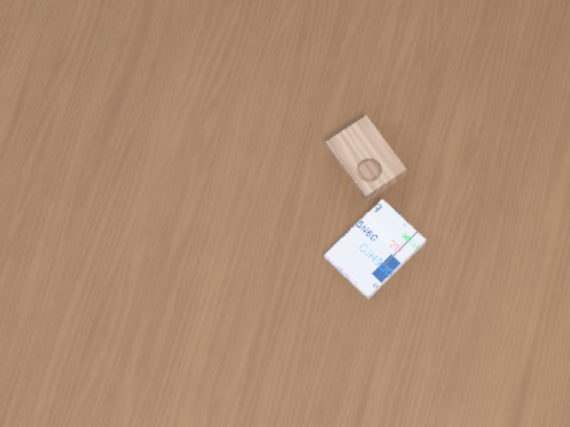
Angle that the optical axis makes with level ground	73 degrees
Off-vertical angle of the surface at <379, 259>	90 degrees
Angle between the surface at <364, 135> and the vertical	90 degrees
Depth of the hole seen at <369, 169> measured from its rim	10 mm
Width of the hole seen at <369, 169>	24 mm
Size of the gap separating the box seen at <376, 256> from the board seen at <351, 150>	8 mm
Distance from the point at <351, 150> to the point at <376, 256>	107 mm
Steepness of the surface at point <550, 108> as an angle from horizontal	0 degrees
